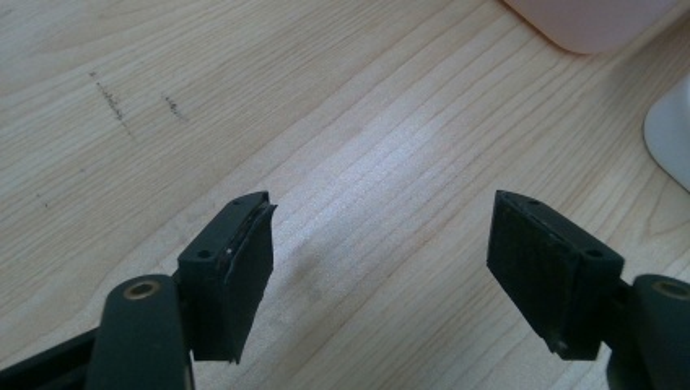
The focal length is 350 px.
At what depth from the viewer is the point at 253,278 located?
0.083m

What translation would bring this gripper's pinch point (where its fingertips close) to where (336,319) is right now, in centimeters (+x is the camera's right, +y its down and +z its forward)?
(-1.3, 3.9, 1.9)

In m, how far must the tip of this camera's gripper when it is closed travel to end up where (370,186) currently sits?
0.034

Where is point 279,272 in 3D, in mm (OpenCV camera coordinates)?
(-26, 30, 137)

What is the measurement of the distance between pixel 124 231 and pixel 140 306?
95 millimetres

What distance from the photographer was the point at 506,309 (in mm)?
133

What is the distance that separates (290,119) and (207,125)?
36mm

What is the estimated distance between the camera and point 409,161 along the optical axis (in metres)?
0.149

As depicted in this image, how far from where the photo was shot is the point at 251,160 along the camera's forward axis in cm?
14.9

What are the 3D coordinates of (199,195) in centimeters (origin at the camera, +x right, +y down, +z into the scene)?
(-6.0, 0.0, 14.5)

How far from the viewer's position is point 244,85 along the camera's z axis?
15.8 centimetres

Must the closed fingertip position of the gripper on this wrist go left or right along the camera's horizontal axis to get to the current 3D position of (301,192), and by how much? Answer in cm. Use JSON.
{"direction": "left", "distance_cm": 2.7}

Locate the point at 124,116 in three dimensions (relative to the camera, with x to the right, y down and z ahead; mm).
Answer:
(-97, -35, 154)

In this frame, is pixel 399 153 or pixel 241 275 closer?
pixel 241 275

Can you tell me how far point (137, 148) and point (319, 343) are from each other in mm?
111

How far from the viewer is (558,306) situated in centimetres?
7.3

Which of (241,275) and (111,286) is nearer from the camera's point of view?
(241,275)

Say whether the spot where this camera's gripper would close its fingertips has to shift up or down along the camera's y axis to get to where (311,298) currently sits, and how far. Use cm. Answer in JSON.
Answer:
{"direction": "down", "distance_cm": 3.2}

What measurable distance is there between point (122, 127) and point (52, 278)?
0.066 m

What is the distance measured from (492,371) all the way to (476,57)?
0.435 ft

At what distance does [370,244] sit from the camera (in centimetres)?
14.0

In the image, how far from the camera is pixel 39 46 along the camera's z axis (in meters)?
0.163

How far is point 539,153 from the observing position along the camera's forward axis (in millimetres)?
150

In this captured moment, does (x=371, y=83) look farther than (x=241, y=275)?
Yes

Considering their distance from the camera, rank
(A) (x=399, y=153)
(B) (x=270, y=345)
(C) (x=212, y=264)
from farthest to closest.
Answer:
(A) (x=399, y=153)
(B) (x=270, y=345)
(C) (x=212, y=264)

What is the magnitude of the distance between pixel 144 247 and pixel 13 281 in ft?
0.163

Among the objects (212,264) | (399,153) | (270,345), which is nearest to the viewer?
(212,264)
